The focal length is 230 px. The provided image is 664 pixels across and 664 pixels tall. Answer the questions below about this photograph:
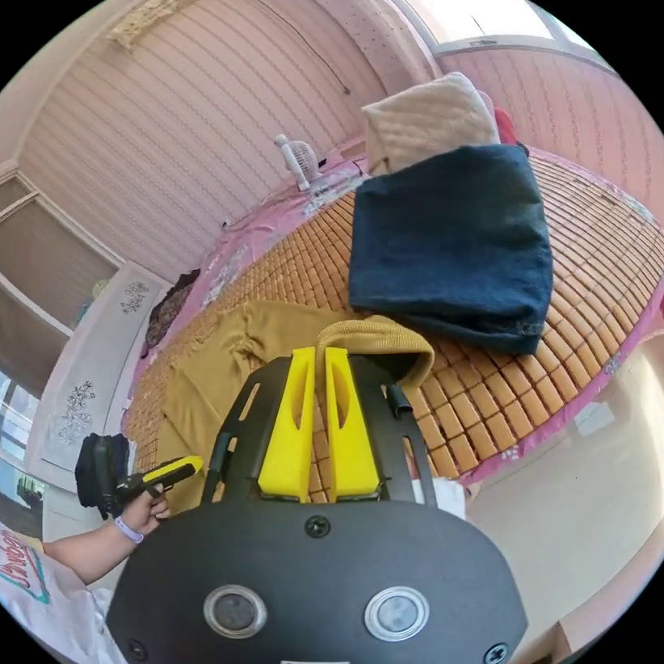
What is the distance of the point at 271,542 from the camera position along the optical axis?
0.036m

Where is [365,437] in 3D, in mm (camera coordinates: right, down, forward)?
(11, 35, 69)

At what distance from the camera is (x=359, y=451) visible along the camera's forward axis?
0.065m

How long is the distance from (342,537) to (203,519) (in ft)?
0.114

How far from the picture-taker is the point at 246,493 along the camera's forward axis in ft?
0.163

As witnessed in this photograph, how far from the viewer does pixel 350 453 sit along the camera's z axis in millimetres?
65

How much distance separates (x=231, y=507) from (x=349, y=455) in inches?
1.50

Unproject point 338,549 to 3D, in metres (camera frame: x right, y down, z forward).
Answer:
(0.002, 0.047, 0.035)

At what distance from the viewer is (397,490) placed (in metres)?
0.053

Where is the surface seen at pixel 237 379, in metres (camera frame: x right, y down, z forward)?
(-0.196, 0.096, 0.437)

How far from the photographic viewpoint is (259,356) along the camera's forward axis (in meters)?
0.440

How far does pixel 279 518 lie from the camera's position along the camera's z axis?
0.041 m

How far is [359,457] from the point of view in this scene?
6.3 cm

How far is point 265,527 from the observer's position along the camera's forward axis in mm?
39
